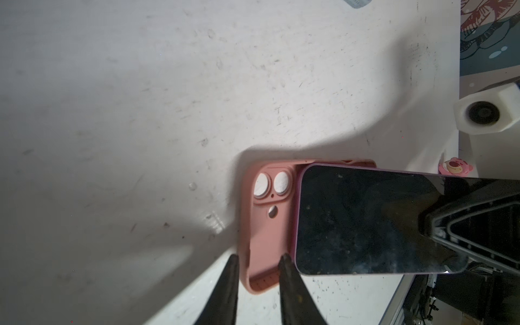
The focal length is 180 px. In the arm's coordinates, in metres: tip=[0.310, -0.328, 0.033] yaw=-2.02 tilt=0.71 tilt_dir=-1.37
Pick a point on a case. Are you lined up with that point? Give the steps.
Case: pixel (267, 241)
Going straight down, the gripper lands at: (244, 252)
Offset right in the picture ≈ 0.017 m
Offset up in the picture ≈ 0.001 m
Picture right, in the arm's axes = (cos(yaw), sin(yaw)) = (cos(-2.02), sin(-2.02)) = (-0.434, -0.901)
Picture up, in the arm's axes = (-sin(yaw), cos(yaw)) = (0.901, -0.434)
Move = offset right * picture right + offset up * picture up = 0.017 * (-0.434, -0.901) + 0.001 * (0.901, -0.434) = (-0.006, -0.016) m
Target = tip + move = (0.310, -0.328) + (-0.006, -0.016) = (0.304, -0.344) m
Length of the move = sqrt((-0.006)^2 + (-0.016)^2) = 0.017 m
Lined up (within 0.02 m)? 0.017 < 0.02, so yes
